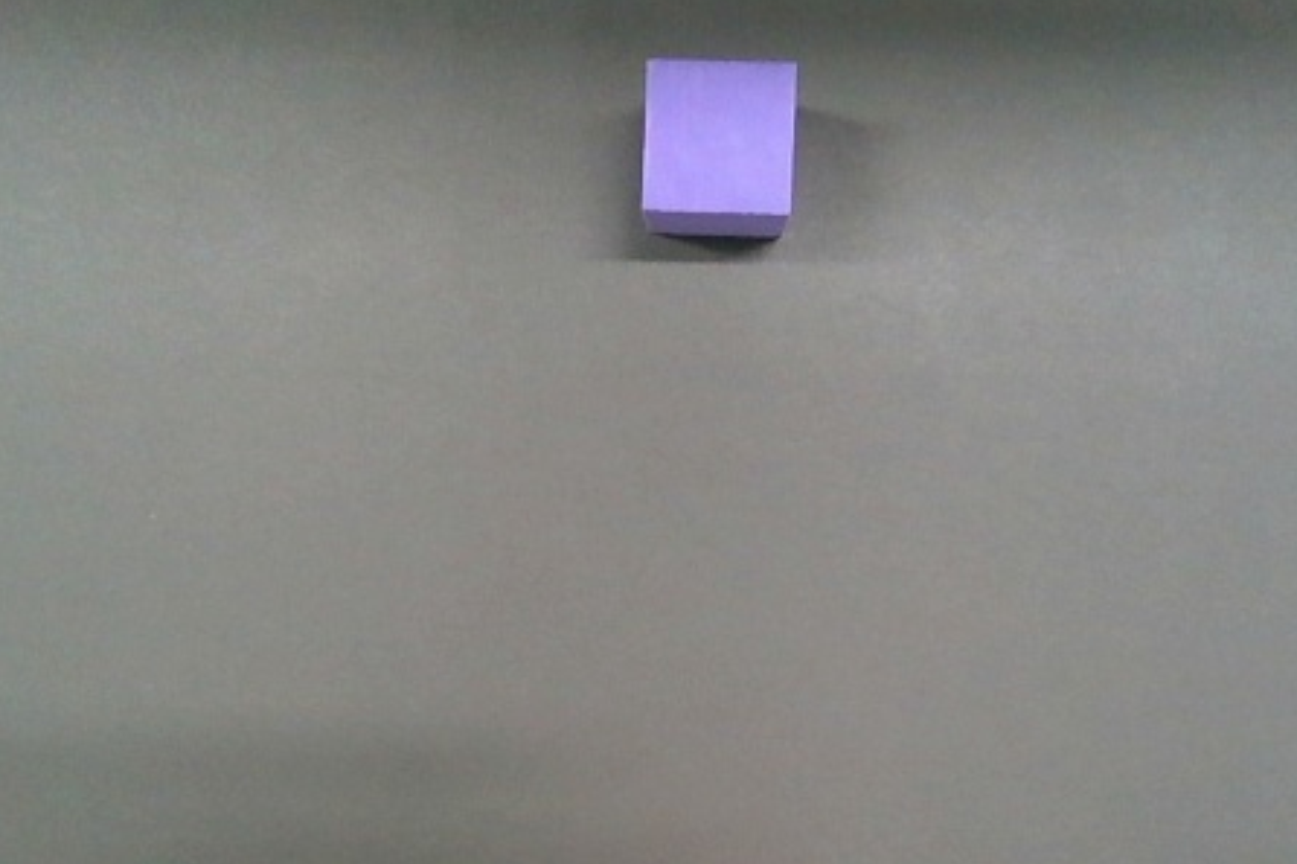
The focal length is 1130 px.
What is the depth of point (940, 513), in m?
0.537
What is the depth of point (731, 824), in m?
0.563
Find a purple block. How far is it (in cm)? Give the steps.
Location: (716, 114)
Opposite edges: (643, 146), (791, 150)
Apparent size = √((791 - 643)² + (150 - 146)²) = 148 px
Actual size ≈ 6.1 cm
Distance from the camera = focal length × actual size / apparent size = 1130 × 6.1 / 148 = 46.6 cm
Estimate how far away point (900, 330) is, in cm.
52.6
